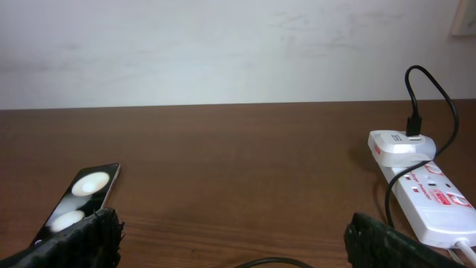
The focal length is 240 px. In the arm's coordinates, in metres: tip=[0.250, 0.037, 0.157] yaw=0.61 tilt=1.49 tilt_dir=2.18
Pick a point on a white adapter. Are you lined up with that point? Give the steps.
White adapter: at (399, 150)
Where the gripper would land if it went straight down: below the picture
Error right in the picture ≈ 0.204 m
Error up in the picture ≈ 0.199 m
Picture right, in the arm's axes = (cos(yaw), sin(yaw)) = (cos(0.61), sin(0.61)) = (0.820, 0.573)
Picture up, in the arm's axes = (-sin(yaw), cos(yaw)) = (-0.573, 0.820)
Move = error right * picture right + error up * picture up = 0.204 * (0.820, 0.573) + 0.199 * (-0.573, 0.820) = (0.053, 0.280) m
New position = tip + move = (0.250, 0.037) + (0.053, 0.280) = (0.303, 0.317) m
Distance to move = sqrt(0.053^2 + 0.280^2) = 0.285 m
Lined up (within 0.02 m)? 0.285 >= 0.02, so no
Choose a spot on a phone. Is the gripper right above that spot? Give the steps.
Phone: at (86, 193)
Where the gripper would land if it went straight down: below the picture
Error right in the picture ≈ -0.246 m
Error up in the picture ≈ 0.207 m
Picture right, in the arm's axes = (cos(yaw), sin(yaw)) = (cos(0.61), sin(0.61)) = (0.820, 0.573)
Picture up, in the arm's axes = (-sin(yaw), cos(yaw)) = (-0.573, 0.820)
Move = error right * picture right + error up * picture up = -0.246 * (0.820, 0.573) + 0.207 * (-0.573, 0.820) = (-0.320, 0.029) m
New position = tip + move = (0.250, 0.037) + (-0.320, 0.029) = (-0.070, 0.066) m
Distance to move = sqrt((-0.320)^2 + 0.029^2) = 0.321 m
Lined up (within 0.02 m)? 0.321 >= 0.02, so no
